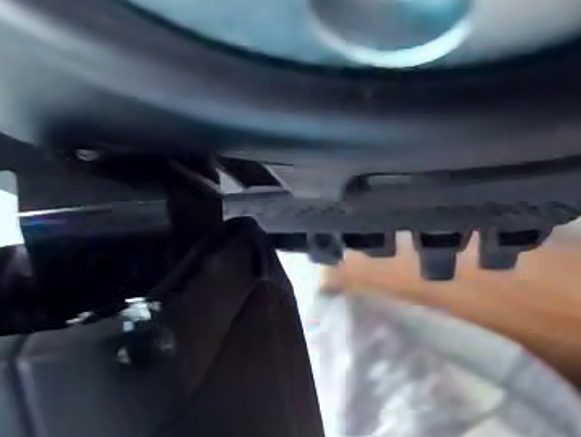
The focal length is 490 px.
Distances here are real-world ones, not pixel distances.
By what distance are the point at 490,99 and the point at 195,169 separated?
0.114 ft

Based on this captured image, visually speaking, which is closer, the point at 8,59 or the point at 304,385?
the point at 8,59

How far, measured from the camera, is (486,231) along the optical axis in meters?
0.09

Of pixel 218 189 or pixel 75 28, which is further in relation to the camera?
pixel 218 189

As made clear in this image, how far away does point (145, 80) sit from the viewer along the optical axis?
0.05 m

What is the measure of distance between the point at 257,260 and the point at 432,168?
0.03 m

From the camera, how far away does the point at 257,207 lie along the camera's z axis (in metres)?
0.08

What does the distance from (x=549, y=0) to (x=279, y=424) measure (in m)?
0.06

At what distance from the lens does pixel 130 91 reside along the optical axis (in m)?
0.05

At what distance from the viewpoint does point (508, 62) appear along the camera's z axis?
0.05 m

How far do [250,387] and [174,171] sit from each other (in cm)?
2.7

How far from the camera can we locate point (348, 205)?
7.2 cm

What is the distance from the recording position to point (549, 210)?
0.07 m

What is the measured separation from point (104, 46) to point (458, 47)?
32mm

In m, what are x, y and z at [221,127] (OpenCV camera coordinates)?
(-0.007, -0.009, 0.052)

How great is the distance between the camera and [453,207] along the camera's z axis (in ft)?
0.23

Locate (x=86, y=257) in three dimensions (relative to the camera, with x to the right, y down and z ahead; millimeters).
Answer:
(-23, 5, 59)

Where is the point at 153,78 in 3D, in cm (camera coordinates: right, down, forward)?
(-1.3, -1.3, 5.0)

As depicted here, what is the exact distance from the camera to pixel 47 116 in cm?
5.7
